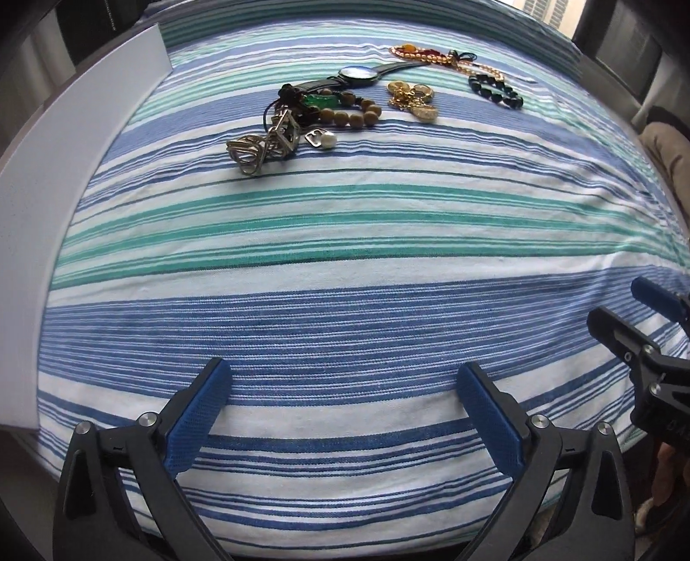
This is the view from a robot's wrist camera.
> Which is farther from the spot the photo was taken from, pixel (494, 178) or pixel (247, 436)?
Pixel (494, 178).
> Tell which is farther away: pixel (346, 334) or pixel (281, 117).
Pixel (281, 117).
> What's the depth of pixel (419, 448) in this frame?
Roughly 96 mm.
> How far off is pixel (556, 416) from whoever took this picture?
Roughly 97 mm.
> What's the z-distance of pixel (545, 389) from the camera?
Roughly 104 mm.
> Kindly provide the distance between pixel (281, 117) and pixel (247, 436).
Roughly 174 mm.
